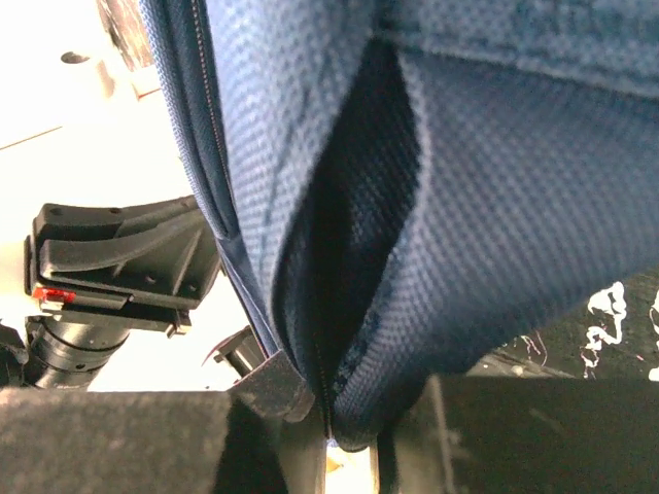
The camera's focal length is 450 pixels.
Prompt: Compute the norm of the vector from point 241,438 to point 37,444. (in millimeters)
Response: Around 14 mm, point to point.

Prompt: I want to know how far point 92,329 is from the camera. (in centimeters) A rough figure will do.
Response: Roughly 29 cm.

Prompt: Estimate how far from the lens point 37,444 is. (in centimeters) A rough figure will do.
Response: The camera is 3 cm from point 37,444.

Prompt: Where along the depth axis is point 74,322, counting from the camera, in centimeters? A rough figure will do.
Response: It's 27 cm away.

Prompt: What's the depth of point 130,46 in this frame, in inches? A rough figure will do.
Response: It's about 27 in away.

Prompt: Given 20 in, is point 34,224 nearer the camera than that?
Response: Yep.

